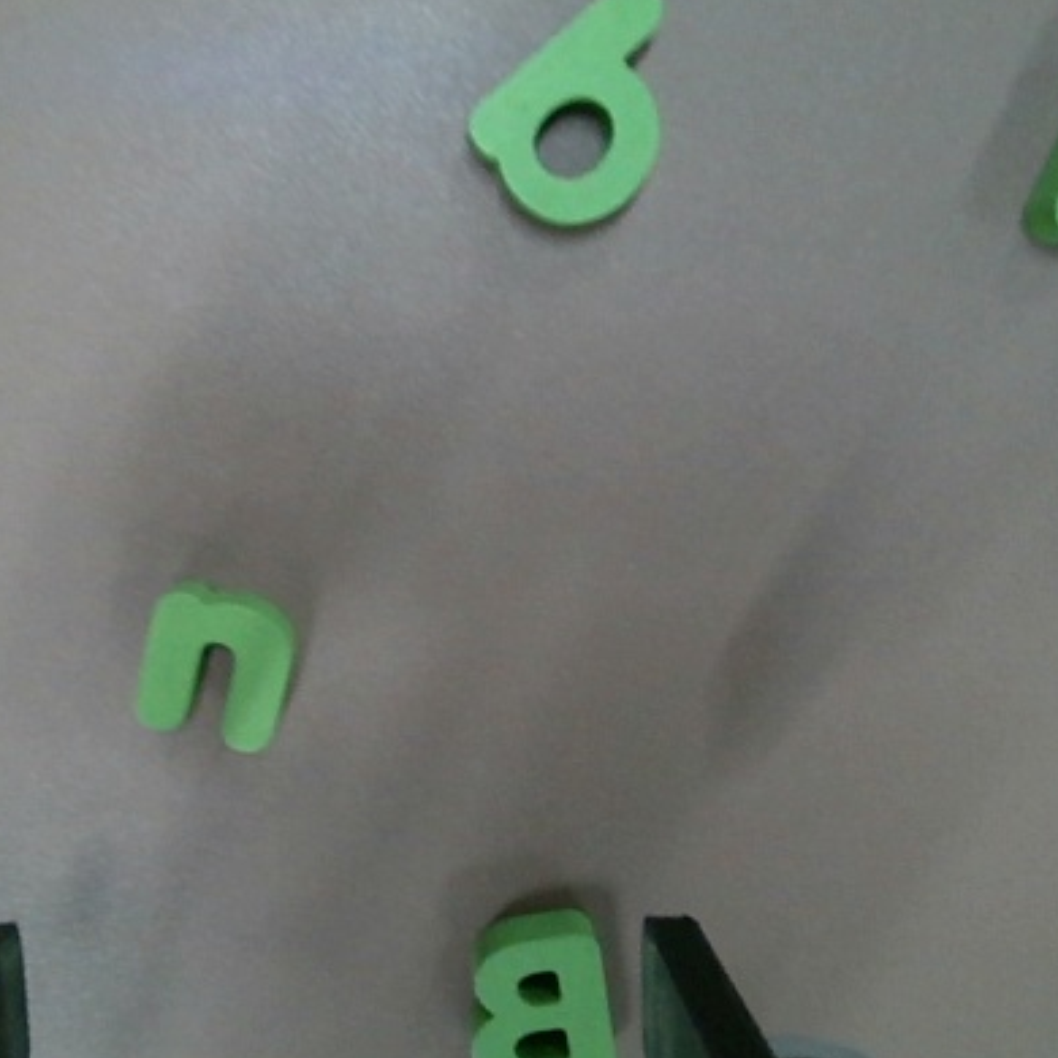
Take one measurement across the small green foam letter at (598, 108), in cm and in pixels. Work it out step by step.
Physical span ≈ 2.3 cm
Edges: (545, 48), (651, 167)
Span in pixels = √((651 - 545)² + (167 - 48)²) = 159 px
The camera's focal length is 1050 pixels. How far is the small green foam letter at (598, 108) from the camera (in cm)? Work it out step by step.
Depth = focal length × physical span / span in pixels = 1050 × 2.3 / 159 = 15.2 cm
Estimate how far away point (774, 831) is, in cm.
18.0
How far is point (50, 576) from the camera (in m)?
0.17
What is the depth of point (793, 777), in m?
0.18
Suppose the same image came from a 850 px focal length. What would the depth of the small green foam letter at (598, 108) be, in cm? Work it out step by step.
Depth = focal length × physical span / span in pixels = 850 × 2.3 / 159 = 12.3 cm
